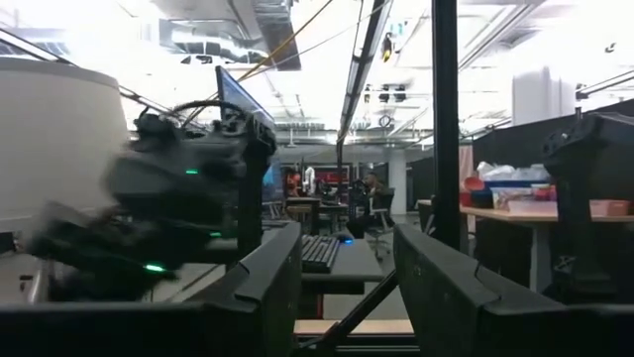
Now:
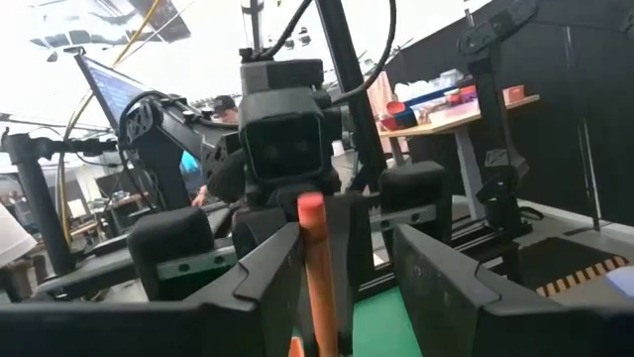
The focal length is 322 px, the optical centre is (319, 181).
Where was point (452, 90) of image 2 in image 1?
[541, 184]
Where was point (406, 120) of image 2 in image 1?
[482, 200]
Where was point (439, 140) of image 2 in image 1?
[512, 230]
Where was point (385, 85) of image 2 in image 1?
[468, 160]
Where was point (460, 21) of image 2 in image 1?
[566, 117]
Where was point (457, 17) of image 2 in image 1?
[565, 113]
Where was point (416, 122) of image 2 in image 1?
[493, 205]
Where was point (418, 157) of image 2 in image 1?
[484, 241]
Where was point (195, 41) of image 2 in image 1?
[302, 74]
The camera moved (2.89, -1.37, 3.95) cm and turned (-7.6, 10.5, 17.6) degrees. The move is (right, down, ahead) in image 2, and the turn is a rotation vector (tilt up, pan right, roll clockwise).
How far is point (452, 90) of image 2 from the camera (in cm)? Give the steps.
In image 1: (541, 184)
Lens distortion: small
Without the rotation = (541, 184) rotated by (7.6, -10.5, -17.6) degrees = (452, 90)
Parallax in x = 452 - 452 = 0 px, too small to triangulate
Depth by eye ≈ 222.4 cm
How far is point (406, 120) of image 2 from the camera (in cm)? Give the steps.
In image 1: (482, 200)
Lens distortion: small
Without the rotation = (482, 200) rotated by (7.6, -10.5, -17.6) degrees = (407, 119)
Parallax in x = 407 - 406 = 1 px, too small to triangulate
Depth by eye ≈ 233.9 cm
